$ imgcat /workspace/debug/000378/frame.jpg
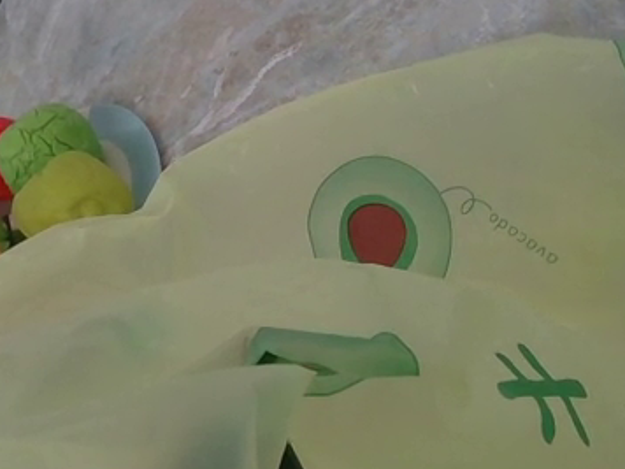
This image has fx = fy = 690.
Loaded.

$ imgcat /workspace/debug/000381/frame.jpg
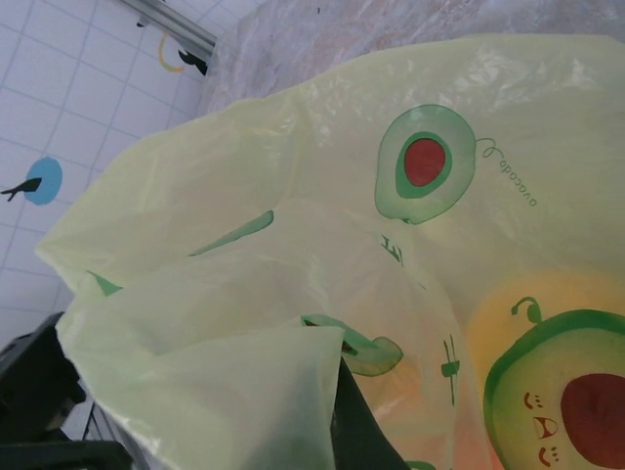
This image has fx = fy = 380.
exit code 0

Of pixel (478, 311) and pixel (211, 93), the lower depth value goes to pixel (478, 311).
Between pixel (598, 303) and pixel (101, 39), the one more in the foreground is pixel (598, 303).
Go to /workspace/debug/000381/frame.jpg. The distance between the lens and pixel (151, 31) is 74.1 cm.
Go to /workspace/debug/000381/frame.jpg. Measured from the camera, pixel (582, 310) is 17.7 cm away.
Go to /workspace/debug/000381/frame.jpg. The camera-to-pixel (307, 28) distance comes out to 48.2 cm.
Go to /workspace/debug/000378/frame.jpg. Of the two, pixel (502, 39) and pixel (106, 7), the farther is pixel (106, 7).
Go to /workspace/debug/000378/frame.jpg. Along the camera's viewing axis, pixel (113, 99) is 51.8 cm out.
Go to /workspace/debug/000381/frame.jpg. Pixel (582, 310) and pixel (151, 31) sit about 84.0 cm from each other.
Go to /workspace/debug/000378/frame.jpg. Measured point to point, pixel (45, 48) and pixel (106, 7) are 9.1 cm apart.
